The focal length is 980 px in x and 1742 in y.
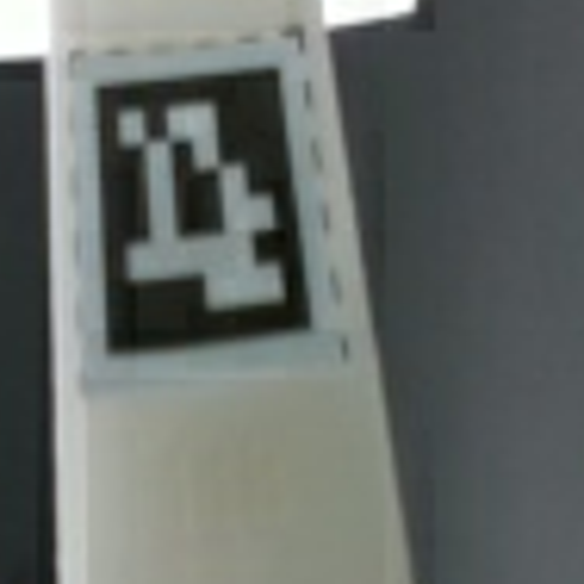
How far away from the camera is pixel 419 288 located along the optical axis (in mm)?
285

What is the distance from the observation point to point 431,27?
0.243 m

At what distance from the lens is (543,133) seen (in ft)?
0.870

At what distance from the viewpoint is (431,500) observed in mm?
332

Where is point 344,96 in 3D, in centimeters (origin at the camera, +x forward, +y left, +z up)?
(24.9, -1.3, 2.7)

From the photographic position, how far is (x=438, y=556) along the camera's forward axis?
348 millimetres

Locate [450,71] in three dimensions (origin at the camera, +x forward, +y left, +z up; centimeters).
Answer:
(25.1, -3.9, 3.1)

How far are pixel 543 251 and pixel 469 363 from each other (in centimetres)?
3.1

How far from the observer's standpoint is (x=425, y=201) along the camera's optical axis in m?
0.269

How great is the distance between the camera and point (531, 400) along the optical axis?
12.44 inches

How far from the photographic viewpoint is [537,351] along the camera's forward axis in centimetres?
30.5

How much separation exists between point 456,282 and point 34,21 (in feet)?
0.460

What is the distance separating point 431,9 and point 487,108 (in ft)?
0.087

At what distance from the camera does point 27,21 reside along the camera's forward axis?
0.615 ft

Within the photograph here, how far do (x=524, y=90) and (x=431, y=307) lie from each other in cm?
4.8

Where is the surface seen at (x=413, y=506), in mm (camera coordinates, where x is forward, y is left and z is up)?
(333, -40, -41)

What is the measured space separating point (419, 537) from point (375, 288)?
79mm
